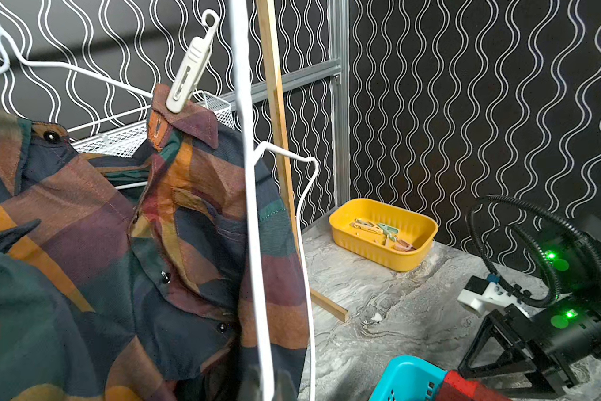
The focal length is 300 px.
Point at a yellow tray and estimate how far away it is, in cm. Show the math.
Position in the image: (417, 227)
Edge pixels: (331, 214), (429, 250)
Size in the image = sqrt((429 - 331)^2 + (250 - 214)^2) = 104 px
True size: about 25.7 cm
Depth = focal length * true size / size in the image = 300 * 25.7 / 104 = 74.1 cm
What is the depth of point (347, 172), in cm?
94.6
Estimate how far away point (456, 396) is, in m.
0.370
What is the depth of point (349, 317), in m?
0.608
